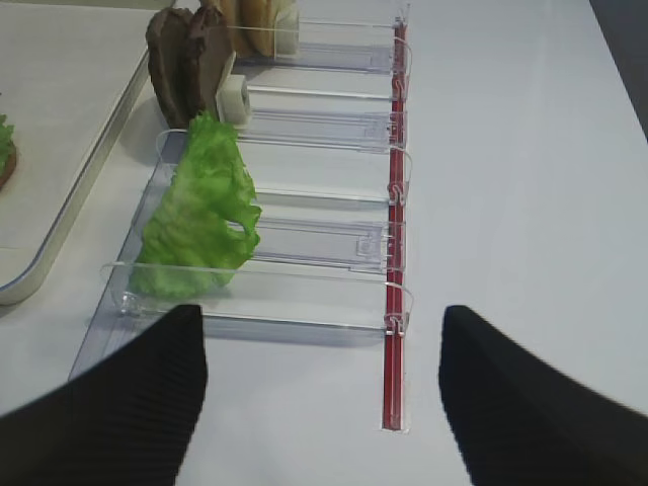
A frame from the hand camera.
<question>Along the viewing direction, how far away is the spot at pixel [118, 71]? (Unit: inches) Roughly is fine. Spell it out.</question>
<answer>eighteen inches</answer>
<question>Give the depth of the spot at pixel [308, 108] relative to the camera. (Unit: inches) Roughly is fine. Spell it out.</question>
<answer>seventeen inches</answer>
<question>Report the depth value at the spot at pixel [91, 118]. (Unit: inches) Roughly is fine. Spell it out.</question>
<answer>sixteen inches</answer>
